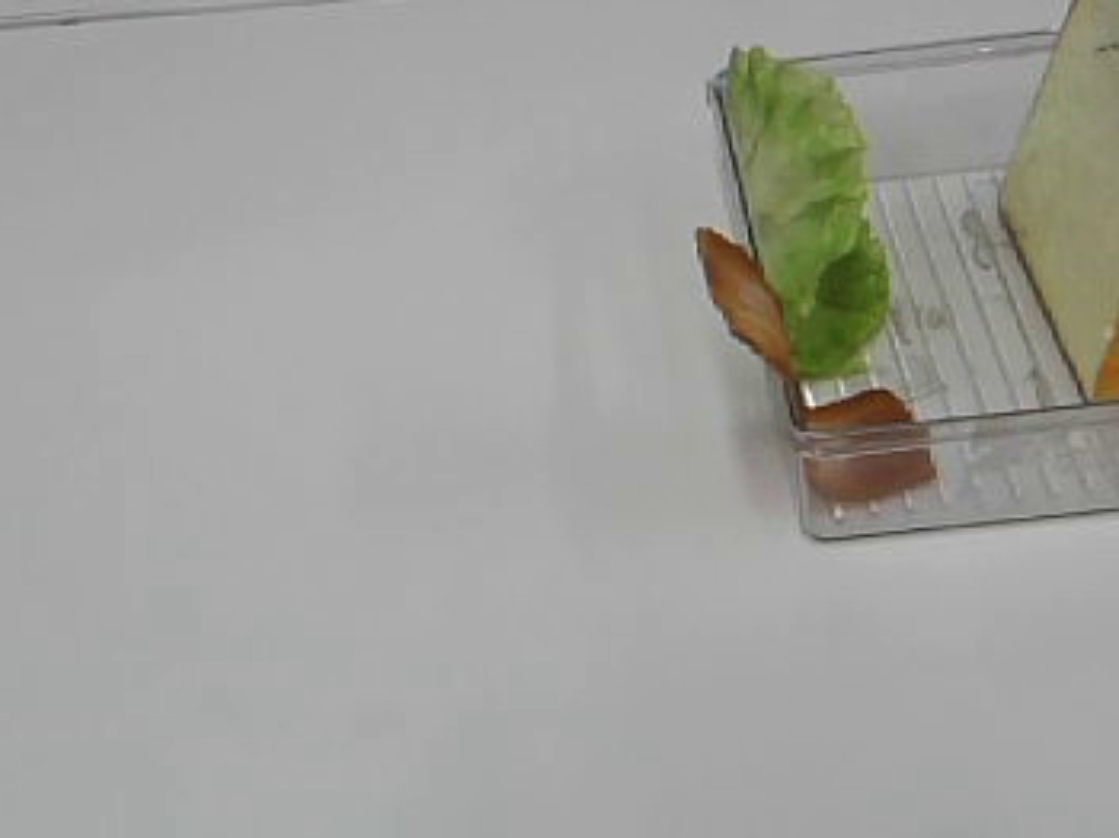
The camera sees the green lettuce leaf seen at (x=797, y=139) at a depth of 50.2 cm.
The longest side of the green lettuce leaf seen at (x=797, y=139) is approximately 10.3 cm.
